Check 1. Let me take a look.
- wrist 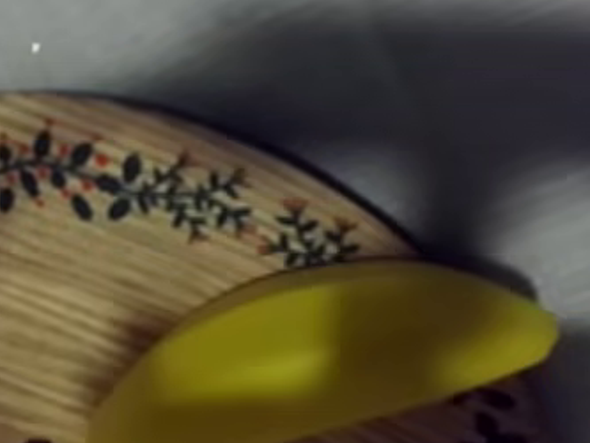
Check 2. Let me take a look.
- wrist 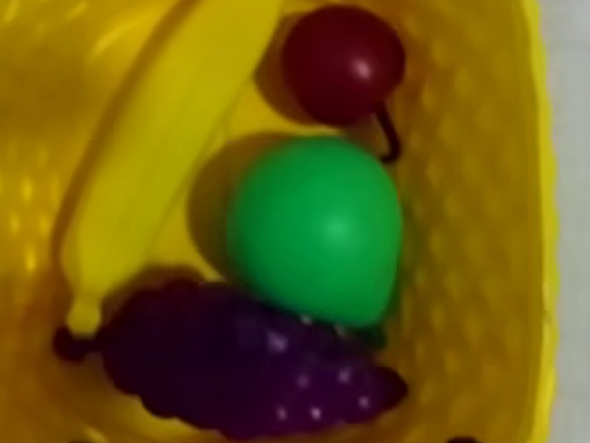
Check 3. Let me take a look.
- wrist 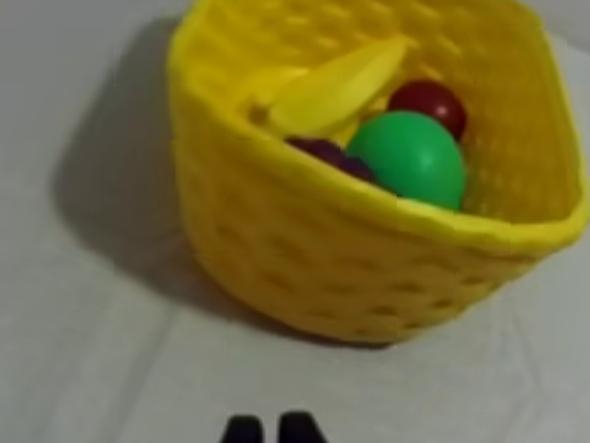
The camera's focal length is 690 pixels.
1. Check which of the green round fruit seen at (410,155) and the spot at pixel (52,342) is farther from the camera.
the green round fruit seen at (410,155)
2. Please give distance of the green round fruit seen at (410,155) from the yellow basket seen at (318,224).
around 85 millimetres
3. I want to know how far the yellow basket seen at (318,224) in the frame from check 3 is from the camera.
around 212 millimetres
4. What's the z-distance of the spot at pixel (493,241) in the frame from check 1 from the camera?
around 150 millimetres
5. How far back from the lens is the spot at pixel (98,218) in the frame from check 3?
around 284 millimetres
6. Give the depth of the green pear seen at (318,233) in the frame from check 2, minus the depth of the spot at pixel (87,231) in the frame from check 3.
-38 millimetres
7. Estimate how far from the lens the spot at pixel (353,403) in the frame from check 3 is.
around 252 millimetres
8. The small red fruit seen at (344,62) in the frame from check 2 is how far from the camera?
around 253 millimetres
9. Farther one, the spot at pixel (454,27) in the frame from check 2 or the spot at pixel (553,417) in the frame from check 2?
the spot at pixel (553,417) in the frame from check 2
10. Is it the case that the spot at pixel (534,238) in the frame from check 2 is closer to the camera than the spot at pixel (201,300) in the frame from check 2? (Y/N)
Y
